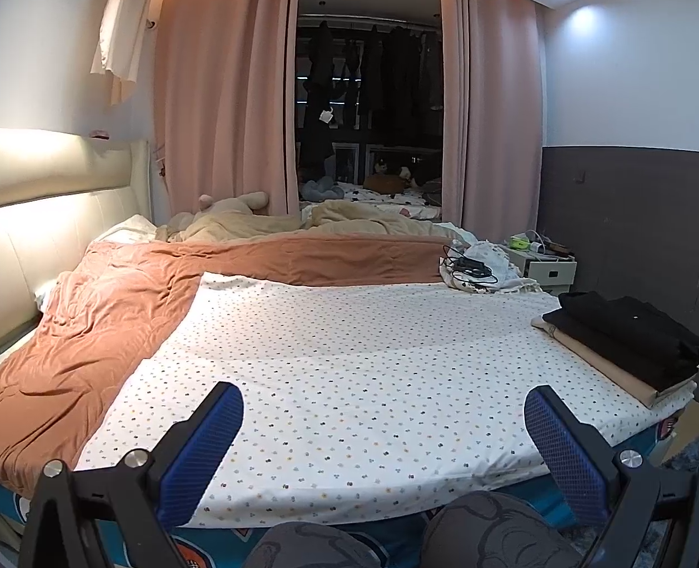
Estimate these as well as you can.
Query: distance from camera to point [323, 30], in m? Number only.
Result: 1.922
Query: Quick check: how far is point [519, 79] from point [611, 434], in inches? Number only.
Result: 85.8
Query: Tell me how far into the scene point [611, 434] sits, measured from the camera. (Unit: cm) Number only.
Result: 40.4
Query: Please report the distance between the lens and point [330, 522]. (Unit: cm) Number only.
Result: 34.7
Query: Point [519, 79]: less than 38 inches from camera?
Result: no
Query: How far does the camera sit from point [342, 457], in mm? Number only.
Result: 406
